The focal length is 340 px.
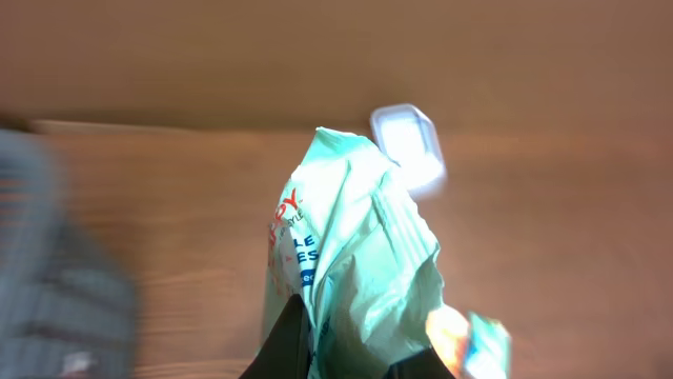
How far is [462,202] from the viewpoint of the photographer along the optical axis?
58.7 centimetres

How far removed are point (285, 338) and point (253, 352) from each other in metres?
0.444

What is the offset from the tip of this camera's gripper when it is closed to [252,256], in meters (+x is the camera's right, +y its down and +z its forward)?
(-0.128, 0.065, 0.419)

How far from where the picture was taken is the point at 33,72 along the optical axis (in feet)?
1.647

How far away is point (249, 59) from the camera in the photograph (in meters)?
0.500

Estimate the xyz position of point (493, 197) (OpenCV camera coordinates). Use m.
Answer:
(0.272, 0.012, 0.596)

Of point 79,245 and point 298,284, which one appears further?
point 79,245

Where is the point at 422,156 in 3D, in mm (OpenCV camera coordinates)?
(133, -54, 540)

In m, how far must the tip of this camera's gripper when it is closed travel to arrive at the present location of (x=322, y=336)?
0.021

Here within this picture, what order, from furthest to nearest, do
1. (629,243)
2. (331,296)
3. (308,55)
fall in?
1. (629,243)
2. (308,55)
3. (331,296)

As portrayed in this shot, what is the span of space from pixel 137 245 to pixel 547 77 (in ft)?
2.303

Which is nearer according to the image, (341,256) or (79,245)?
(341,256)

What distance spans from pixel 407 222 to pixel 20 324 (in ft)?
1.913

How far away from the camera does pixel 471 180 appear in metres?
0.610

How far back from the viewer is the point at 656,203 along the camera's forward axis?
2.028 ft

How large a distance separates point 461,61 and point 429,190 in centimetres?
20.9

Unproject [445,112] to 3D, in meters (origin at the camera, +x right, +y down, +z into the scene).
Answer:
(0.196, -0.144, 0.624)

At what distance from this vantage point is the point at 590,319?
20.00 inches

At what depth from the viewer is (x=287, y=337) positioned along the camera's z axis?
0.064m

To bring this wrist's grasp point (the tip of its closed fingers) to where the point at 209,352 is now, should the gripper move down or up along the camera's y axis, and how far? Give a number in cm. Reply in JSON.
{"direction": "down", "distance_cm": 17.9}

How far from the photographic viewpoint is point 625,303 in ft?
1.719

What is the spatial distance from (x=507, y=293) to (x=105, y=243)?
61.0 centimetres

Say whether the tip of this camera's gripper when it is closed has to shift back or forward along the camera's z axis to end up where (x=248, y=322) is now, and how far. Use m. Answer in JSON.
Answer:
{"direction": "forward", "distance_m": 0.374}

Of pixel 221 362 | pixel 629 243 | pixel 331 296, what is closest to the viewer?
pixel 331 296

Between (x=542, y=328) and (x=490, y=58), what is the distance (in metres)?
0.409

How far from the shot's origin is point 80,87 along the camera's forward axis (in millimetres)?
533

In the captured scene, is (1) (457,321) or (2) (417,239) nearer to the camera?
(2) (417,239)
